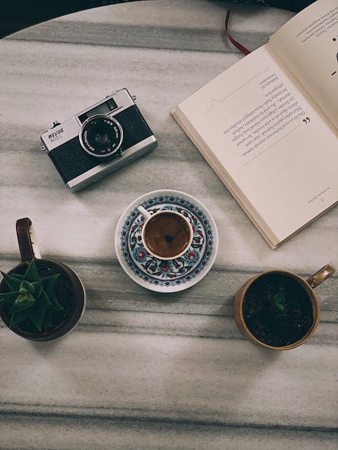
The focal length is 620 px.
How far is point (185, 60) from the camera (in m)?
0.714
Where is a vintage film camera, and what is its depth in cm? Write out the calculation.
Location: (98, 141)
Edge pixels: (53, 164), (142, 117)
Apparent size = √((142 − 53)² + (164 − 117)²) = 101 px
Actual size ≈ 11.1 cm
Distance = focal length × actual size ÷ apparent size = 620 × 11.1 ÷ 101 = 68.1 cm
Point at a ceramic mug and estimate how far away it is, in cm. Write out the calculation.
Location: (303, 287)
Edge pixels: (237, 326), (334, 270)
Apparent size = √((334 − 237)² + (326 − 270)²) = 112 px
Actual size ≈ 11.6 cm
Distance = focal length × actual size ÷ apparent size = 620 × 11.6 ÷ 112 = 64.2 cm
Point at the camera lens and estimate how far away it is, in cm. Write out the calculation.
Location: (101, 136)
Edge pixels: (86, 120), (118, 153)
Apparent size = √((118 − 86)² + (153 − 120)²) = 46 px
Actual size ≈ 5.0 cm
Distance = focal length × actual size ÷ apparent size = 620 × 5.0 ÷ 46 = 67.4 cm
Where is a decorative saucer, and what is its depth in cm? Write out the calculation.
Location: (170, 268)
Edge pixels: (116, 249), (218, 237)
Apparent size = √((218 − 116)² + (249 − 237)²) = 103 px
Actual size ≈ 11.3 cm
Distance = focal length × actual size ÷ apparent size = 620 × 11.3 ÷ 103 = 68.0 cm
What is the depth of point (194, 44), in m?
0.715
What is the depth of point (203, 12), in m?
0.715
